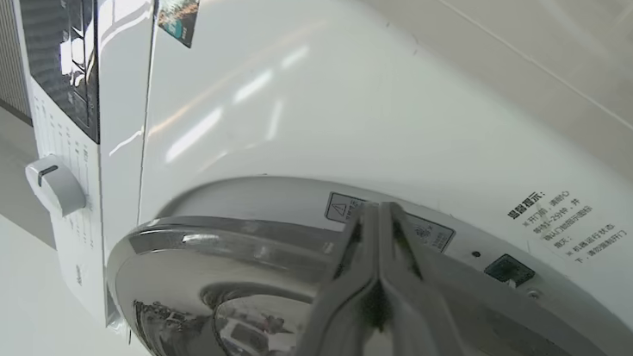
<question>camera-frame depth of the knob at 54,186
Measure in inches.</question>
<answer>Roughly 14.0 in from the viewpoint.</answer>
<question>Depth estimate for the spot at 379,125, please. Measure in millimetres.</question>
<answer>That's 185 mm.</answer>
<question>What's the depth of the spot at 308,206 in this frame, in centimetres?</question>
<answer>Roughly 21.8 cm.</answer>
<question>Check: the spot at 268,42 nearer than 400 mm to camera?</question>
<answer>Yes</answer>
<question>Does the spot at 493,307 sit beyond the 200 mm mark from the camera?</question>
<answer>No</answer>
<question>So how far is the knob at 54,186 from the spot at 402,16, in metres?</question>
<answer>0.315 m or so.</answer>
